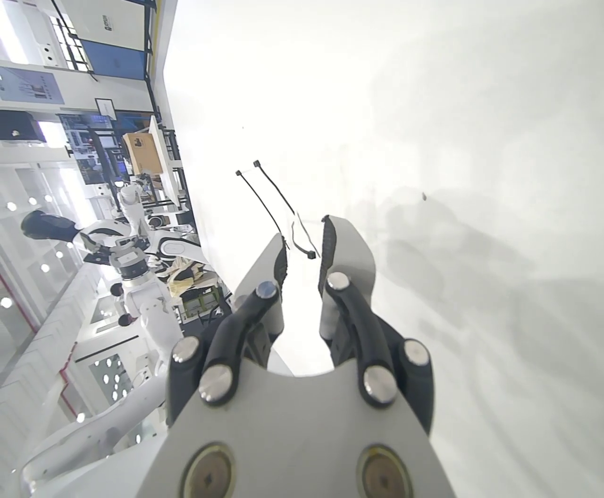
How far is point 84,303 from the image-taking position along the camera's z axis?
13.769 feet

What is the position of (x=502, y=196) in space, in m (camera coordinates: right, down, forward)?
(0.072, -0.014, 0.081)

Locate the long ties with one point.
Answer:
(261,202)

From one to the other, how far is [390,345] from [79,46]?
5.529 m

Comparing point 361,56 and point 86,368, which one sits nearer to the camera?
point 361,56

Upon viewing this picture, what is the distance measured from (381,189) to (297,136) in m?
0.093

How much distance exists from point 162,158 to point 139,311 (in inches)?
58.47

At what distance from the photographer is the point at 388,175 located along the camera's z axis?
0.390 ft

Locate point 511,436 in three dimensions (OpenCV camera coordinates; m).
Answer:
(0.092, 0.095, 0.098)

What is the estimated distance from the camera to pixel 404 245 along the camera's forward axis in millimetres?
122

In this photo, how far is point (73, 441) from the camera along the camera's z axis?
486mm

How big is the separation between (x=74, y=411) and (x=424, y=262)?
20.931 feet

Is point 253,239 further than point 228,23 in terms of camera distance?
Yes

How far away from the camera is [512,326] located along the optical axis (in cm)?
8.9

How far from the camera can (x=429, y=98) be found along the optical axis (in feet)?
0.305

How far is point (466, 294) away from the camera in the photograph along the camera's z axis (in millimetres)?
100

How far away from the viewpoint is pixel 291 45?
15.1 cm

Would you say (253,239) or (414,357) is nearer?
(414,357)
